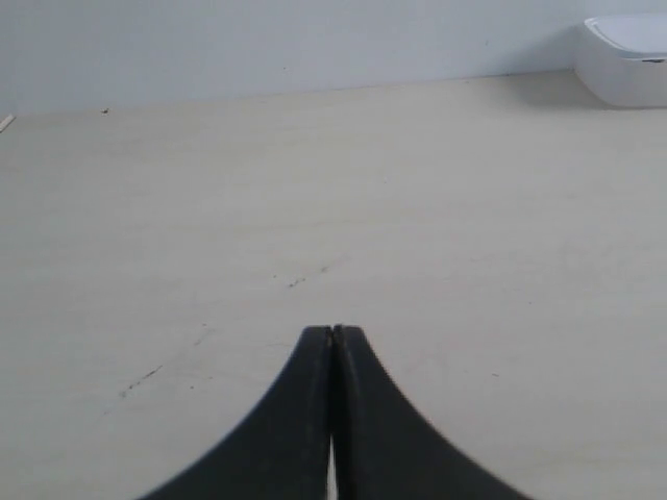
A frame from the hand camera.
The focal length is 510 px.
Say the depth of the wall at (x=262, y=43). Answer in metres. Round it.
0.63 m
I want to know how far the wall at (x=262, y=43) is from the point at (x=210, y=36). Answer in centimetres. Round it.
6 cm
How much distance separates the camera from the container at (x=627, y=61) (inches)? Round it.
21 in
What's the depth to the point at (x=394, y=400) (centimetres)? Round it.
8 cm
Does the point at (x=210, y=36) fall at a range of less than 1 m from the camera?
yep
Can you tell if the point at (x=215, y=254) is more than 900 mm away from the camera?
nope
